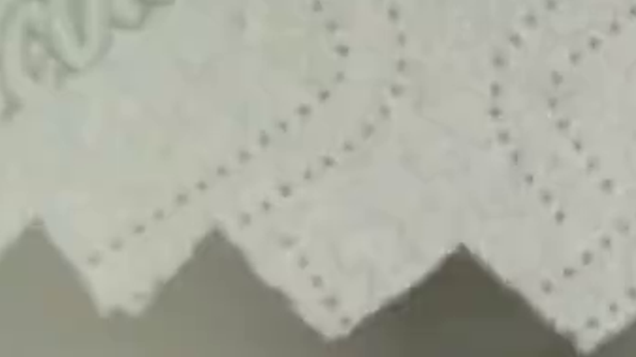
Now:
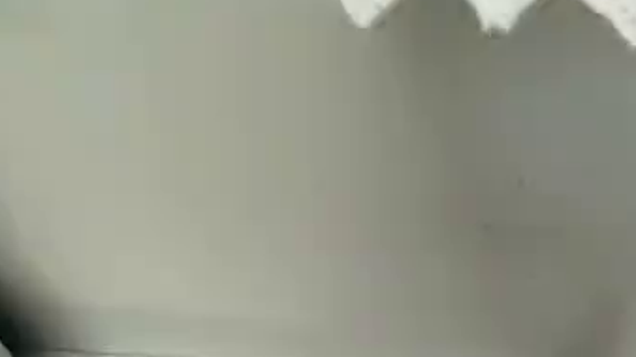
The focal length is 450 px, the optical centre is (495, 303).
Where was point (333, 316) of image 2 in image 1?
out of view
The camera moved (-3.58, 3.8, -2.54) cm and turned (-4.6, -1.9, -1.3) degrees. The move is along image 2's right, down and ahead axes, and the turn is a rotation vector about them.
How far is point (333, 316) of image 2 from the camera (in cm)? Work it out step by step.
Same point in image 1: out of view, so can't triangulate
Depth ~ 38.6 cm
